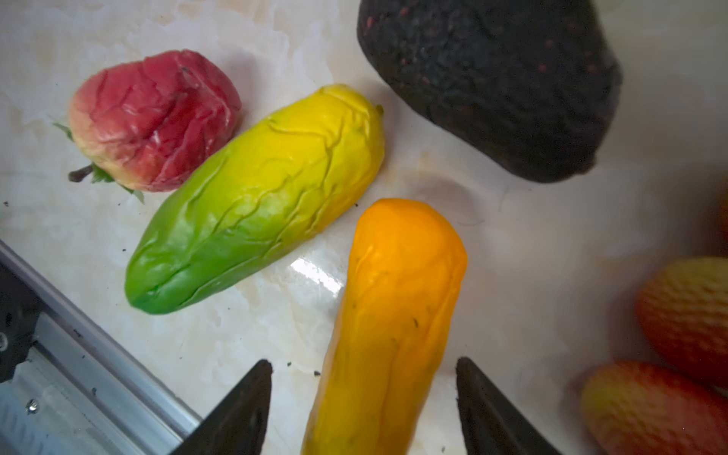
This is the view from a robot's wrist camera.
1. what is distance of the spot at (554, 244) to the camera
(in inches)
4.2 in.
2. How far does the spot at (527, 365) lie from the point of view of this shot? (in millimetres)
111 mm.
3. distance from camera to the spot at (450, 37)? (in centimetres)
6.8 cm.
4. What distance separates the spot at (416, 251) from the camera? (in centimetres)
8.2 cm.
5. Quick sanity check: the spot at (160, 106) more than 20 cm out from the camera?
No.
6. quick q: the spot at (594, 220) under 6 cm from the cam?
No.
